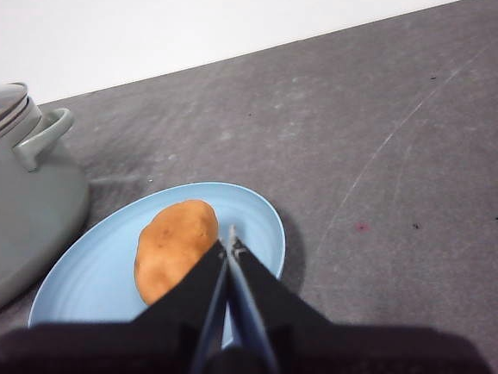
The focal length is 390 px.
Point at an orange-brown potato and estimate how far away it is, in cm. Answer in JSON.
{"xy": [183, 230], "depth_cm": 27.1}
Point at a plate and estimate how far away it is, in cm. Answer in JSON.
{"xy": [89, 286], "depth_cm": 32.1}
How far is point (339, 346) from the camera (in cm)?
5.4
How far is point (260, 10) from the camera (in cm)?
72.5
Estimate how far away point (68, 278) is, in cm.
32.6
